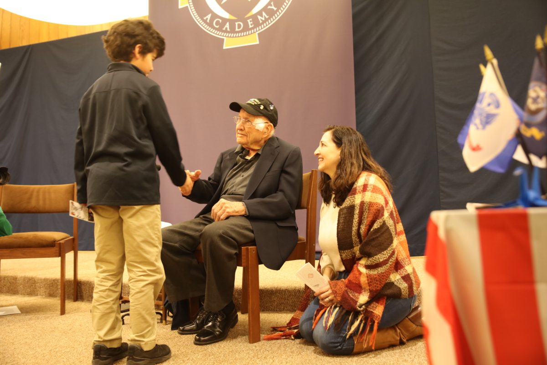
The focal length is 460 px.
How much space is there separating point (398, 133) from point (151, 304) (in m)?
2.73

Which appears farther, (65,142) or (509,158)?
(65,142)

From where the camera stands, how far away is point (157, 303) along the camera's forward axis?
2.75 meters

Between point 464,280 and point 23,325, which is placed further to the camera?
point 23,325

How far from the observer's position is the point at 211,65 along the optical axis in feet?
13.3

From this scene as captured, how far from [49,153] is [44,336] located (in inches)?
142

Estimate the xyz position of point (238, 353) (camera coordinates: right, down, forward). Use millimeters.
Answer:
(-151, 740, 1991)

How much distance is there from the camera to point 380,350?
195 centimetres

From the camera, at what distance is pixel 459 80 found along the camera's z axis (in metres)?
3.79

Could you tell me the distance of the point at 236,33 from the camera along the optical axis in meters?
3.99

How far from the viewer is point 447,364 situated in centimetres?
81

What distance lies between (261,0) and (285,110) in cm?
98

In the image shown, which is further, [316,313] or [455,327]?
[316,313]

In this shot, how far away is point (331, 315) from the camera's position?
6.20 feet

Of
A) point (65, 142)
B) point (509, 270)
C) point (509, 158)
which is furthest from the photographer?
point (65, 142)

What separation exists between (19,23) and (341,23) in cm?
434

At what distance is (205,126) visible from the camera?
4.05 m

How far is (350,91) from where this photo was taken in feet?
12.0

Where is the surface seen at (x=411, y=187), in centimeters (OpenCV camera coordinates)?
(117, 4, 387)

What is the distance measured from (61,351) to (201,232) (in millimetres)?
842

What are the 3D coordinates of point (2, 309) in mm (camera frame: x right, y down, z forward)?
(-1817, 847, 3074)

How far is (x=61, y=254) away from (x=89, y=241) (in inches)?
97.6

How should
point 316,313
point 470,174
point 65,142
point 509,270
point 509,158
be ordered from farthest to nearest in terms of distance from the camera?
point 65,142, point 470,174, point 316,313, point 509,158, point 509,270
